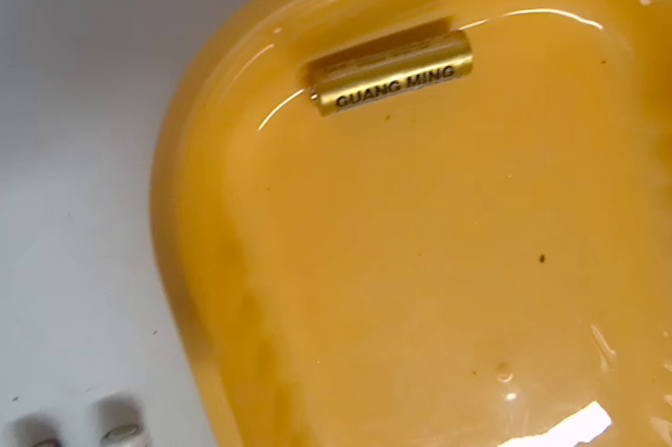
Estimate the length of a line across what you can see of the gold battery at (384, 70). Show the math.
Physical size ≈ 4.9 cm
Opposite edges: (311, 90), (471, 47)
Size in the image = sqrt((471 - 311)^2 + (90 - 47)^2) = 166 px
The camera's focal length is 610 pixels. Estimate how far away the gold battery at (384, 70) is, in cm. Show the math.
Distance = focal length * physical size / size in the image = 610 * 4.9 / 166 = 18.0 cm
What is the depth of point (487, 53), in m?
0.194
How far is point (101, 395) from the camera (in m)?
0.199
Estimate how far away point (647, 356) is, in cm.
21.0
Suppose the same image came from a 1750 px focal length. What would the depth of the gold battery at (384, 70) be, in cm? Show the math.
Distance = focal length * physical size / size in the image = 1750 * 4.9 / 166 = 51.7 cm
